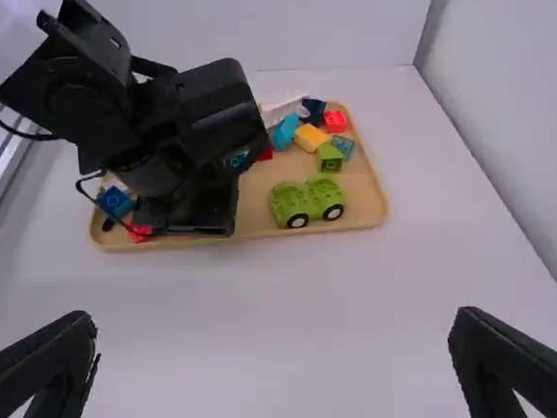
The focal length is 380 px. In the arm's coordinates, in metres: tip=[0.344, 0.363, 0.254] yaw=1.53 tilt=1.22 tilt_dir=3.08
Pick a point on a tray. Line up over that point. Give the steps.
Tray: at (366, 209)
Spot straight below the gripper: below the picture
Gap right in the picture ≈ 0.130 m
Gap up in the picture ≈ 0.290 m
Picture right, in the arm's axes = (cos(yaw), sin(yaw)) = (cos(1.53), sin(1.53)) = (0.041, 0.999)
Picture up, in the arm's axes = (-sin(yaw), cos(yaw)) = (-0.999, 0.041)
Move = gap right × picture right + gap up × picture up = 0.130 × (0.041, 0.999) + 0.290 × (-0.999, 0.041) = (-0.284, 0.142) m
New position = tip + move = (0.344, 0.363) + (-0.284, 0.142) = (0.060, 0.505) m
Length of the move = √((-0.284)² + 0.142²) = 0.318 m
Lined up already (within 0.02 m)? 0.318 ≥ 0.02, so no
